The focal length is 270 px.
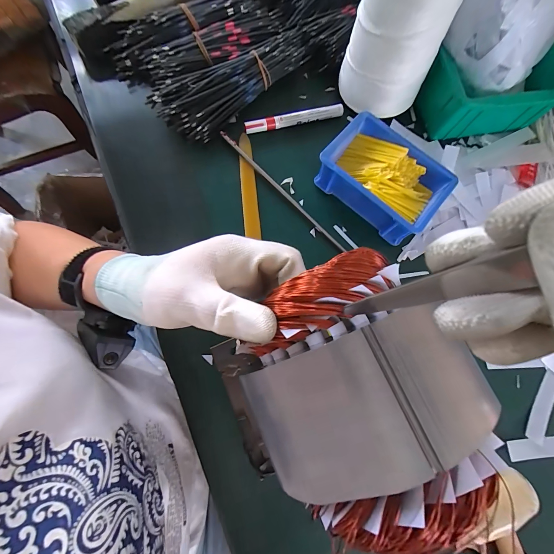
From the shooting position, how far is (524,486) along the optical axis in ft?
0.869

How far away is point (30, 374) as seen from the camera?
18.1cm

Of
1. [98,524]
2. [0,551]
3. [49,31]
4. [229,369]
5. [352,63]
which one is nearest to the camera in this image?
[0,551]

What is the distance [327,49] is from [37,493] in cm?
54.5

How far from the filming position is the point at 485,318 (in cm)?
8.3

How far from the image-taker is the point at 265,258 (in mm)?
178

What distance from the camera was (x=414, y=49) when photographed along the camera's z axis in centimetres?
30.7

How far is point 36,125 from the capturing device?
46.40 inches

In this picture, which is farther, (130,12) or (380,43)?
(130,12)

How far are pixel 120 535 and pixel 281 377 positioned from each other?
151mm

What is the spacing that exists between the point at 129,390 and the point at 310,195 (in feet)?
1.018

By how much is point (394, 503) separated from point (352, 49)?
0.457 metres

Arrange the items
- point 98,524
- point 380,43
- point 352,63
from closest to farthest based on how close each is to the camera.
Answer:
point 98,524, point 380,43, point 352,63

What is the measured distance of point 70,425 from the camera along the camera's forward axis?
0.187 meters

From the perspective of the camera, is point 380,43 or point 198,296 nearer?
point 198,296

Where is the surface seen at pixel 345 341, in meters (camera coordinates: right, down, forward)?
(0.033, 0.031, 0.133)

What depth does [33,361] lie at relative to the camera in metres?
0.188

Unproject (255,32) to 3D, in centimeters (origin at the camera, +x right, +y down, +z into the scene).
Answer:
(-3.1, -34.5, 38.7)

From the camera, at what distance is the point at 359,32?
0.327m

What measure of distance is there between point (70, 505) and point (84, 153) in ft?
4.418

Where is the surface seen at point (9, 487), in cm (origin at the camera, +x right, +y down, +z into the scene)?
(-14.6, 11.5, 15.0)

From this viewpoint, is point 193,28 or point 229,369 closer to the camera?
point 229,369

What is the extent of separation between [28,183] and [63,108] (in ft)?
1.755
